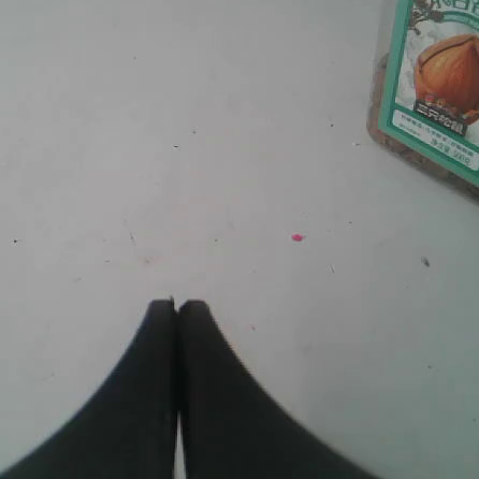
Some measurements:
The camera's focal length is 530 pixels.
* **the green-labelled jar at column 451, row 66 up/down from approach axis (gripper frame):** up by 5 cm
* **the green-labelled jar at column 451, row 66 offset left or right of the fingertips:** right by 11 cm
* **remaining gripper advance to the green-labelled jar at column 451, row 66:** 11 cm
